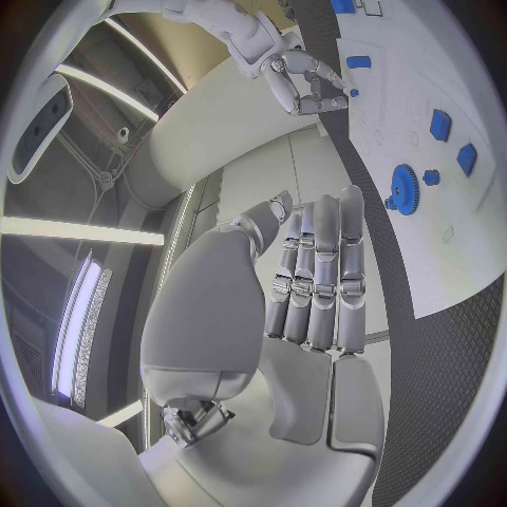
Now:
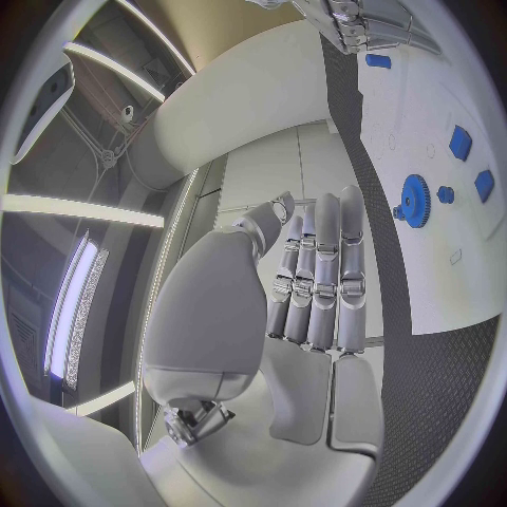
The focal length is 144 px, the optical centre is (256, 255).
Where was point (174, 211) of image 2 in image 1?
[174, 228]
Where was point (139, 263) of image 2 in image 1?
[141, 282]
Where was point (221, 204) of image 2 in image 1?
[219, 217]
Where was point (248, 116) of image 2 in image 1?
[241, 129]
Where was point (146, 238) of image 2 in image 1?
[147, 256]
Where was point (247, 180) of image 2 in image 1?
[244, 191]
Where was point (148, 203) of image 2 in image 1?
[147, 222]
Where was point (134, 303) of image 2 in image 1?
[138, 322]
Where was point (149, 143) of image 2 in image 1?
[145, 162]
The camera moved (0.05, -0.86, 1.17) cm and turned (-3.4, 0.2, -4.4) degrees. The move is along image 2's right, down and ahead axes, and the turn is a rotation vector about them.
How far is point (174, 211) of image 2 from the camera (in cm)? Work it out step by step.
In image 1: (174, 228)
Lens distortion: too large to triangulate
Depth by eye ≈ 151.3 cm
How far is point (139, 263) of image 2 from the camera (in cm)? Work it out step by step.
In image 1: (141, 282)
Lens distortion: too large to triangulate
Depth by eye ≈ 144.3 cm
